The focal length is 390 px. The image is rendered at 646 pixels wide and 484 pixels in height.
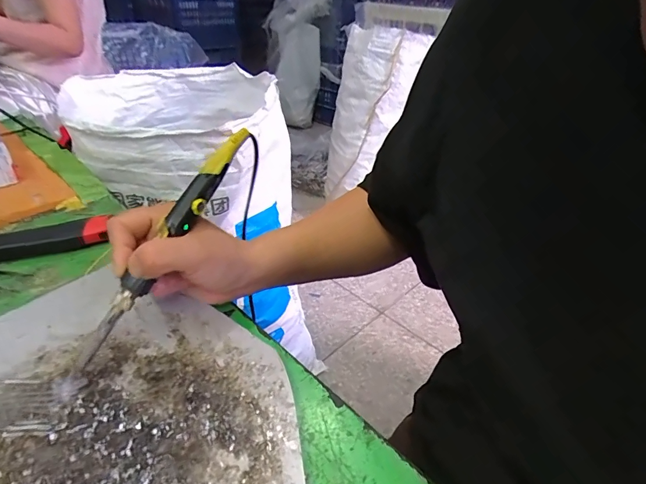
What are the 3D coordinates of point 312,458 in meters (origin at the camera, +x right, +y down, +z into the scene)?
(-0.006, 0.129, 0.230)

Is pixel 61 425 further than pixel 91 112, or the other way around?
pixel 91 112

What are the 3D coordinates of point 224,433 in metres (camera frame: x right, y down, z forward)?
(-0.058, 0.113, 0.229)

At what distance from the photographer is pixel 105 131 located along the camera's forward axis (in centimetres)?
48.8

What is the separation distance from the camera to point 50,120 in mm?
1497

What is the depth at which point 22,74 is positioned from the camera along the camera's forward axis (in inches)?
56.50

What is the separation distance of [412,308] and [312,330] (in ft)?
1.176

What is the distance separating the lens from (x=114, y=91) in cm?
70.5

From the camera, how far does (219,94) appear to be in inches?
30.37

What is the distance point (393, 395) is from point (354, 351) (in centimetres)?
16.8

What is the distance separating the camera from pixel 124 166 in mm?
517

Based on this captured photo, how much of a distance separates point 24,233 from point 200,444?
0.300 meters

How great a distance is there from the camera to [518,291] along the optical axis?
235 mm

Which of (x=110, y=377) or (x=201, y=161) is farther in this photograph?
(x=201, y=161)

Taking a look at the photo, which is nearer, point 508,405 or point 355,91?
point 508,405

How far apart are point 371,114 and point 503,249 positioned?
4.263 feet

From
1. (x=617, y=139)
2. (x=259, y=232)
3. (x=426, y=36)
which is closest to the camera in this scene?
(x=617, y=139)

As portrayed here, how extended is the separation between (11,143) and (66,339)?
0.489 m

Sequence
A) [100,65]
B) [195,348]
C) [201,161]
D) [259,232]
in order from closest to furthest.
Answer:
1. [195,348]
2. [201,161]
3. [259,232]
4. [100,65]

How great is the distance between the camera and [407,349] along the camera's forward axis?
117.8cm

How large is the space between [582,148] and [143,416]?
303 millimetres

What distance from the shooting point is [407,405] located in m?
1.033

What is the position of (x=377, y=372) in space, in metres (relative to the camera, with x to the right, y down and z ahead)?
(0.159, 0.375, 1.114)
